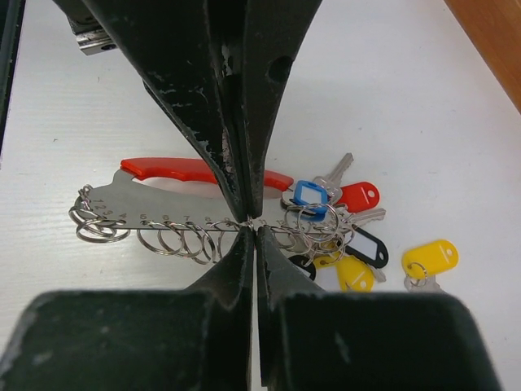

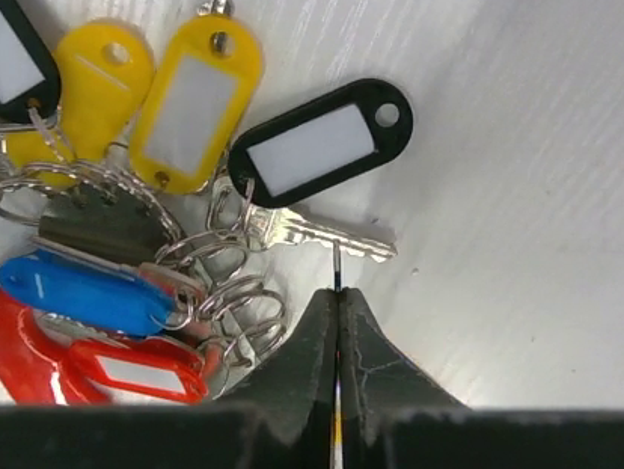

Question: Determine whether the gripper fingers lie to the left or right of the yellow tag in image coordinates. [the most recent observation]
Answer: right

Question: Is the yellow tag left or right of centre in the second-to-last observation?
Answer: right

